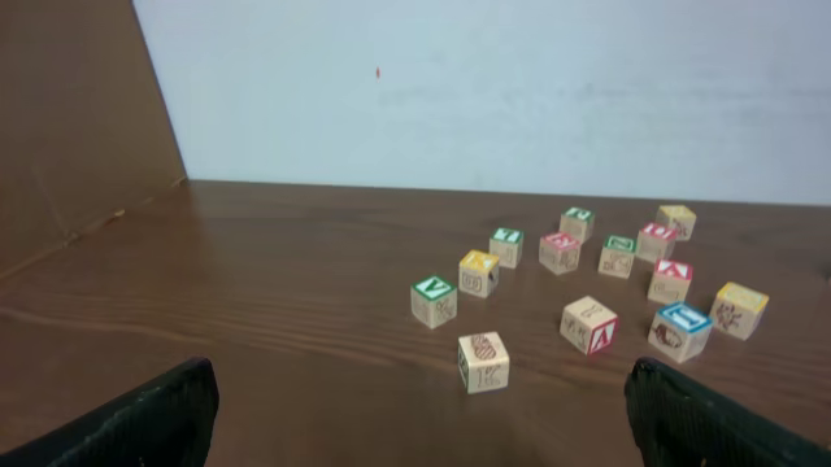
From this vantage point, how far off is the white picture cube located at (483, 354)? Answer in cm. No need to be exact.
30 centimetres

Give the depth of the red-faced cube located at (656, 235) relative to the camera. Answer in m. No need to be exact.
0.44 metres

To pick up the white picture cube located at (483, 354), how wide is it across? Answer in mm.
36 millimetres

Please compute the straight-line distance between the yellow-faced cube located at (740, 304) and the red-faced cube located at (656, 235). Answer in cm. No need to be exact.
12 centimetres

